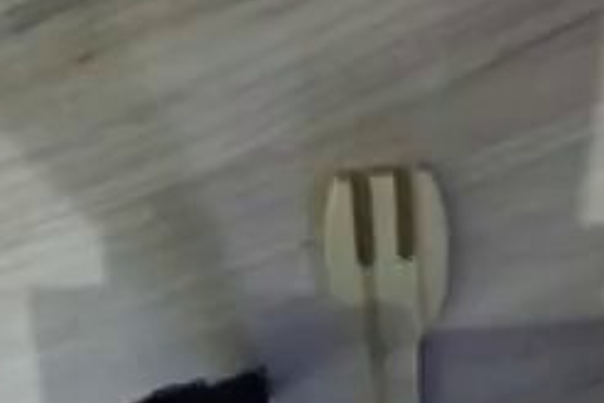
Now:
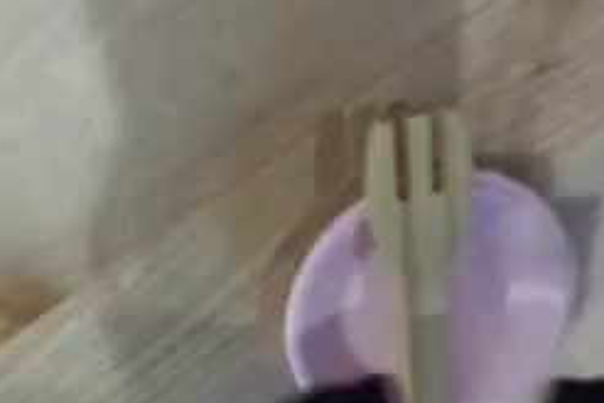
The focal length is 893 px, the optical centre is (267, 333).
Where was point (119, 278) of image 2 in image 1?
out of view
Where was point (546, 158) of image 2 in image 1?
out of view
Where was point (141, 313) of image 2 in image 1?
out of view
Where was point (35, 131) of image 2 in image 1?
out of view
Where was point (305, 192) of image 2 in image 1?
out of view
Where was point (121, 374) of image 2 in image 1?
out of view
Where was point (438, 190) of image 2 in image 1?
moved
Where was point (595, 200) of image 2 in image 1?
out of view
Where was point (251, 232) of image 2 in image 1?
out of view
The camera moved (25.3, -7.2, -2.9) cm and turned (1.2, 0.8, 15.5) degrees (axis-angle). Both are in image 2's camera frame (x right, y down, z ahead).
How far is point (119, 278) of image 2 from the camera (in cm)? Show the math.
Match in image 1: out of view, so can't triangulate
Depth by eye ≈ 22.6 cm
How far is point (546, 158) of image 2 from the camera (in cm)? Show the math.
Match in image 1: out of view, so can't triangulate
Depth by eye ≈ 23.2 cm
